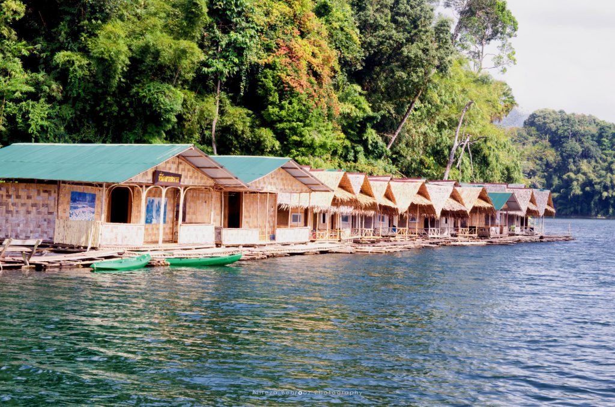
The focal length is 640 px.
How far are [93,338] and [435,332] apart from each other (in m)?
7.80

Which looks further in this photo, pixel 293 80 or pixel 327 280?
pixel 293 80

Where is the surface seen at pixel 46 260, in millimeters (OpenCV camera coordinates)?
(-8628, 1896, 21141)

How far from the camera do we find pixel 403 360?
41.7ft

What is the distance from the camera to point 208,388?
10.6 metres

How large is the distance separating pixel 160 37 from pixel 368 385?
90.3 feet

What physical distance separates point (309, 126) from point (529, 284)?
67.7ft

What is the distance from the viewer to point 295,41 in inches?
1647

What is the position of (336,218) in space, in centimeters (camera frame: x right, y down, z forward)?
(174, 92, 3825)

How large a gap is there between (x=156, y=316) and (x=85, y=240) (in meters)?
8.68

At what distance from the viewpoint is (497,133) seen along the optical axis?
66500 mm

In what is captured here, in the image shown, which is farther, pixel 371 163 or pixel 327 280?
pixel 371 163

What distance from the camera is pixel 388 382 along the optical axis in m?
11.3

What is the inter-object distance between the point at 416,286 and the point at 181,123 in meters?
20.9

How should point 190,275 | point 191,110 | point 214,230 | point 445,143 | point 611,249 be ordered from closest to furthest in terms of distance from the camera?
point 190,275 → point 214,230 → point 191,110 → point 611,249 → point 445,143

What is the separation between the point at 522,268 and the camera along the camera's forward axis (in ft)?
103

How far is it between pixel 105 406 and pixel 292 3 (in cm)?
3714

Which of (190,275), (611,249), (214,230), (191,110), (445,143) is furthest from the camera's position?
(445,143)

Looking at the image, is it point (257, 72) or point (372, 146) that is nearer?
point (257, 72)

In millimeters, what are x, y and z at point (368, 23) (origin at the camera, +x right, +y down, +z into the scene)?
(4960, -14637, 52031)

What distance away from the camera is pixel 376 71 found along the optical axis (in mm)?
54156

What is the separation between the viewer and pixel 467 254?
3747 centimetres

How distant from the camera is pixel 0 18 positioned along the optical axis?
3222 cm
